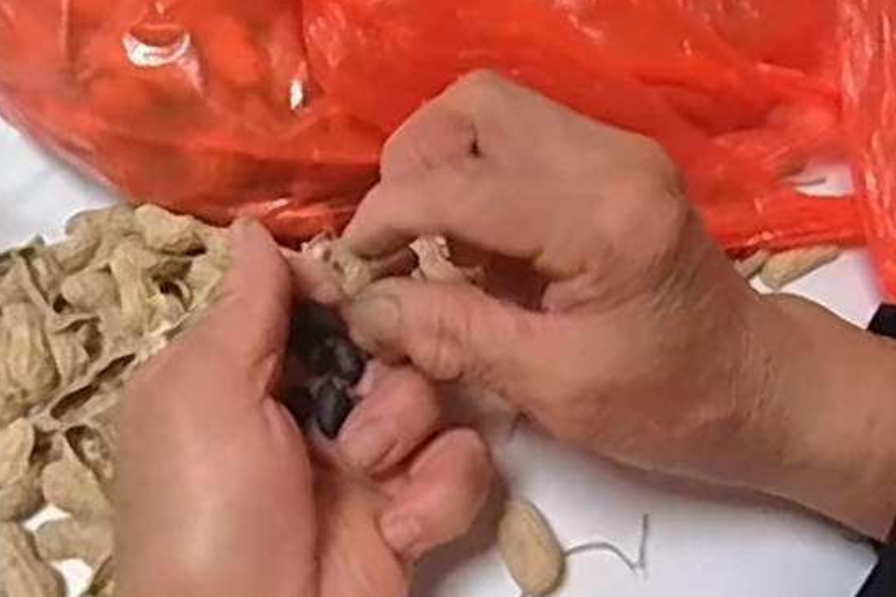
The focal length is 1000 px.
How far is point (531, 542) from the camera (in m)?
0.271
